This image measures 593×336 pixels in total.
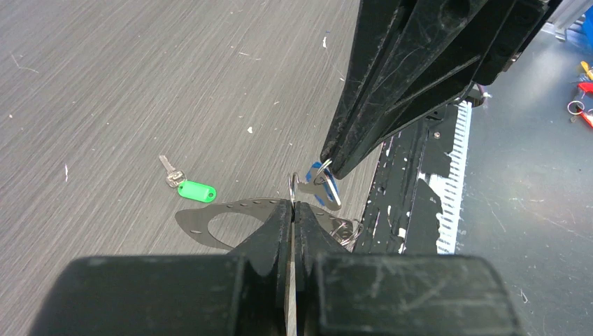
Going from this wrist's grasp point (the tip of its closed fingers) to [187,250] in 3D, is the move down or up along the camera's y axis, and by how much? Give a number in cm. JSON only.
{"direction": "down", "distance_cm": 7.7}

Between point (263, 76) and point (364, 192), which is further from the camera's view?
point (263, 76)

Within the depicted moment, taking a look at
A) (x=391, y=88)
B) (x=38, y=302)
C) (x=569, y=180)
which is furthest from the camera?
(x=569, y=180)

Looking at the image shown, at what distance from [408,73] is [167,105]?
1.359 ft

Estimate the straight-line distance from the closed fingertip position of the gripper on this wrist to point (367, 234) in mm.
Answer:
270

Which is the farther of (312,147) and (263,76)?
(263,76)

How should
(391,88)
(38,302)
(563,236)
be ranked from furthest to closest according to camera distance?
(563,236), (38,302), (391,88)

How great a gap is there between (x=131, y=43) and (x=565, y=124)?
2.484 ft

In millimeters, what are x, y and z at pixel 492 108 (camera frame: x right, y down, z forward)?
(344, -108, 524)

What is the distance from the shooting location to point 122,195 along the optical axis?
1.237 feet

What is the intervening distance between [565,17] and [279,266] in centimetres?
89.1

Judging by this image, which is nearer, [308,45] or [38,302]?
[38,302]

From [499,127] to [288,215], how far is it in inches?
20.65

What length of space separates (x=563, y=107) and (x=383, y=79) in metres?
0.636

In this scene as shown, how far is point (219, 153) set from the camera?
1.377 feet

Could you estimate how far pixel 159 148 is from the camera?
0.413 m

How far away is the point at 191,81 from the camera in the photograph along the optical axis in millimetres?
470

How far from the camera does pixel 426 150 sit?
0.464 meters

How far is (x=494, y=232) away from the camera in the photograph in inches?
16.32

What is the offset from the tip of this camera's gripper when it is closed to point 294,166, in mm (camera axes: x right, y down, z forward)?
(-1, -22, 275)

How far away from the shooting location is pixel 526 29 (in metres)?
0.109

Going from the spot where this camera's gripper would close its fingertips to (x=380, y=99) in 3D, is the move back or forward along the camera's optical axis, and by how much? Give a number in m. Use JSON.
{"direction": "back", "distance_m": 0.034}

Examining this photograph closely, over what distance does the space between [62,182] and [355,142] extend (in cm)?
40.5

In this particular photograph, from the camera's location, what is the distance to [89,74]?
455 millimetres

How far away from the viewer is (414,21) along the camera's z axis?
0.325ft

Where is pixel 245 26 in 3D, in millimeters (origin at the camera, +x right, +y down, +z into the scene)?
(-92, -258, 541)

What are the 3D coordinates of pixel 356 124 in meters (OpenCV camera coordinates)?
(0.025, -0.019, 0.124)
